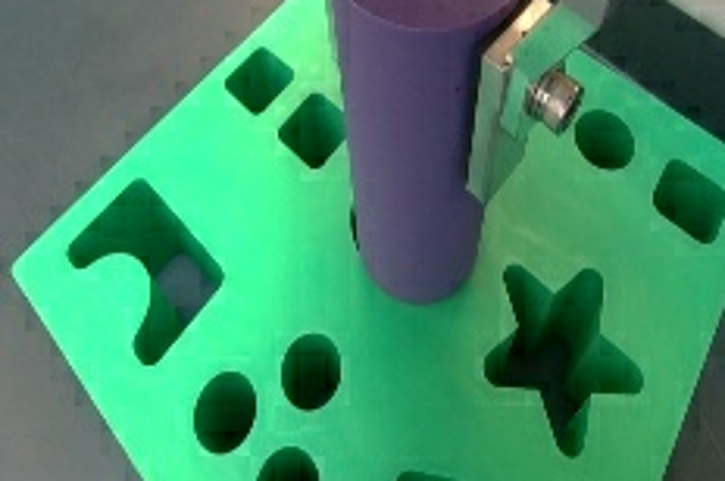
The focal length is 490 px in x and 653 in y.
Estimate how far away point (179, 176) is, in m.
0.211
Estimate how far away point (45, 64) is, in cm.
31.4
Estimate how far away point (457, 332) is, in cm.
17.9
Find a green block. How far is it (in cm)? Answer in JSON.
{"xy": [620, 210], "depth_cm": 20.0}
